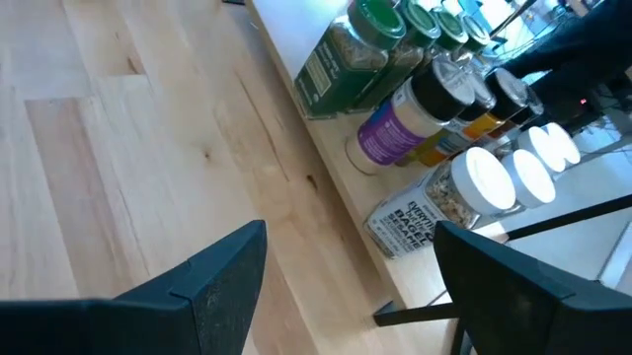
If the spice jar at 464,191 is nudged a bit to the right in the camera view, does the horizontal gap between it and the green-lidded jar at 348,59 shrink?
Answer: no
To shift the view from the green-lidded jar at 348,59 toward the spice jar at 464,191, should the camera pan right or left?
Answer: right
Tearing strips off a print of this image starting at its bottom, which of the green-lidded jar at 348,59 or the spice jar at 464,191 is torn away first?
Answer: the spice jar
